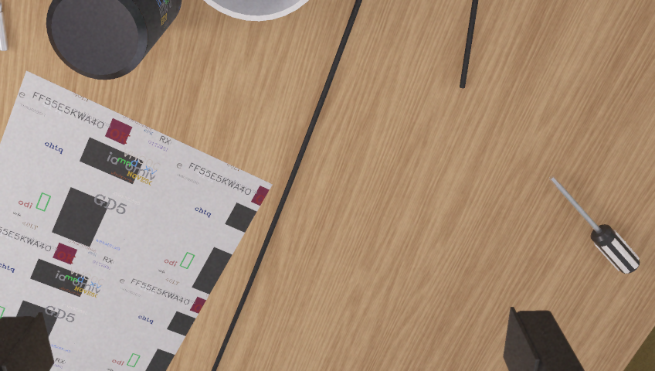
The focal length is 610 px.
<question>From this vantage point, how far off is the surface at [172, 118]?</question>
<answer>About 48.7 cm.</answer>
<question>In the actual world, the can at [107, 33] is how far from the screwdriver at [605, 237]?</question>
<answer>About 44.5 cm.</answer>
<question>is the can at [107, 33] behind the screwdriver at [605, 237] depth-wise
(yes/no)</question>
<answer>No.</answer>
<question>How far are the surface at [93, 48] and the surface at [172, 118] from each other?</question>
<answer>About 16.2 cm.</answer>
<question>Kindly provide the distance between the surface at [596, 247] and the surface at [218, 106].</question>
<answer>About 37.2 cm.</answer>
<question>Depth reading at the surface at [218, 106]?</question>
<answer>About 48.5 cm.</answer>
<question>Distance between the surface at [437, 233] and the surface at [462, 255] please</question>
<answer>About 3.6 cm.</answer>
